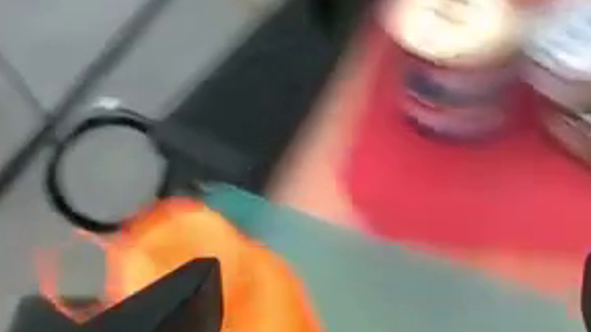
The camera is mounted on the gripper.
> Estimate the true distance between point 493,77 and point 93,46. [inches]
roughly 68.0 inches
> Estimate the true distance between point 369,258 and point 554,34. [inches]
roughly 7.2 inches
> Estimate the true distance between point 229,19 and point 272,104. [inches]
roughly 57.1 inches
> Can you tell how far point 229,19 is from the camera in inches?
Maybe 75.1 inches.
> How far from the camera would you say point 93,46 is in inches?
I'd say 77.3 inches.
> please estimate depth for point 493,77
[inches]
Approximately 16.2 inches.
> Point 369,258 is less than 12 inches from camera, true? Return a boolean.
false
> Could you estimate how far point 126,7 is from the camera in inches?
80.3 inches from the camera.
